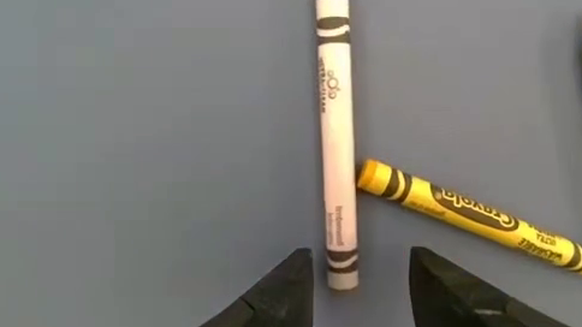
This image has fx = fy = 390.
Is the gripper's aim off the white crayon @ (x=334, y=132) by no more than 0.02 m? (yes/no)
no

